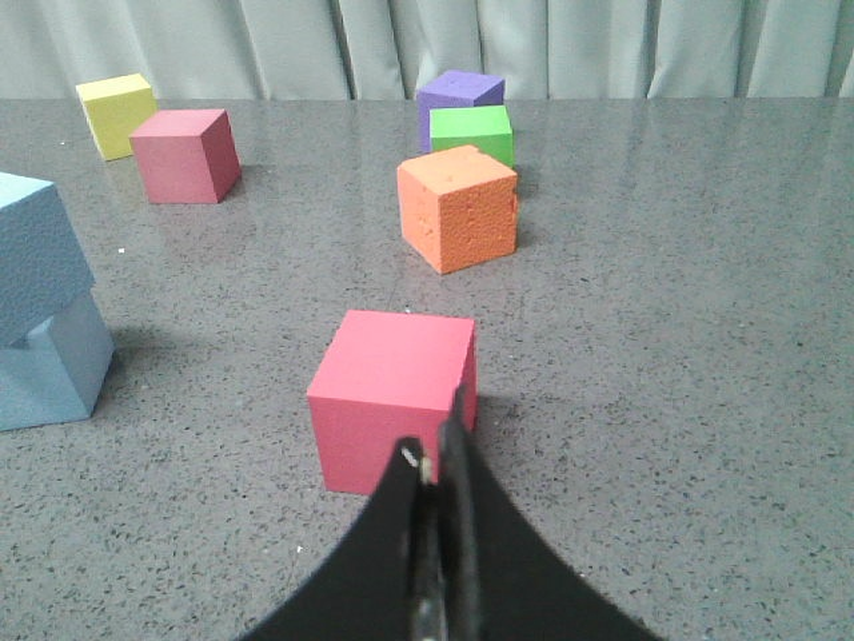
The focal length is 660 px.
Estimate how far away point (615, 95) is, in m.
0.714
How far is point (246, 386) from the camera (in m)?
0.365
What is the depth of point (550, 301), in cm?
41.5
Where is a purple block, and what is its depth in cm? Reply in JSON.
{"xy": [455, 87], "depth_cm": 58.6}
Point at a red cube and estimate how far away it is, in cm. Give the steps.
Location: (184, 152)
Edge pixels: (135, 156), (236, 156)
Span in pixels = 236 - 135 = 101 px
Physical span: about 8.3 cm
Depth = focal length * physical span / span in pixels = 660 * 8.3 / 101 = 54.2 cm
